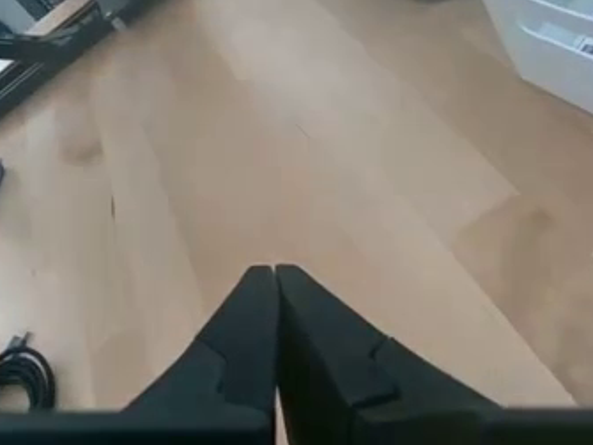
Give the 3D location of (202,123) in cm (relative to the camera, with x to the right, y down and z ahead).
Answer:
(-8.0, -8.4, 47.6)

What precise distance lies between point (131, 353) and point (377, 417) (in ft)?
1.11

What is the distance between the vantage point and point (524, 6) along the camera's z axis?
284mm

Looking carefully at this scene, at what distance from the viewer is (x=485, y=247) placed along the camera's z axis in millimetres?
307

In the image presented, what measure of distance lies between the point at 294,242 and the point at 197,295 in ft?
0.24

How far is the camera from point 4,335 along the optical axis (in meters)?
0.44

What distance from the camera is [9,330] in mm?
441

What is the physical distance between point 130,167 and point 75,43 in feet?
0.87

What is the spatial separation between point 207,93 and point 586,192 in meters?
0.31

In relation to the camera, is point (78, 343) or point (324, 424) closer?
point (324, 424)

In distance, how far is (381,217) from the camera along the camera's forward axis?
345mm

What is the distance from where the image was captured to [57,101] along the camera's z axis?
0.63 m

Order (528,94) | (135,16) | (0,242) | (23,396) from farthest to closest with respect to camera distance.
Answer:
1. (135,16)
2. (0,242)
3. (23,396)
4. (528,94)

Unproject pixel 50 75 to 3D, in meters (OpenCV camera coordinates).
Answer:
(-0.302, -0.180, 0.666)

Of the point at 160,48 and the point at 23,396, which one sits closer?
the point at 23,396

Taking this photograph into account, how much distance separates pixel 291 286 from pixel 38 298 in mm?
410

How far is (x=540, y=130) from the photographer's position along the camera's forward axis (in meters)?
0.33

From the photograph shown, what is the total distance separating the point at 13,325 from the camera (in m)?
0.44

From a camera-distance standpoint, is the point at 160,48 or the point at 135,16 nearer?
the point at 160,48

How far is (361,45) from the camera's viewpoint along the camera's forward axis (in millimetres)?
438

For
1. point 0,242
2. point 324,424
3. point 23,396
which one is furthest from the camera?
point 0,242

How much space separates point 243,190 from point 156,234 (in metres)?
0.08

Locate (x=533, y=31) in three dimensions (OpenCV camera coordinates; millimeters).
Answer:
(117, -95, 298)
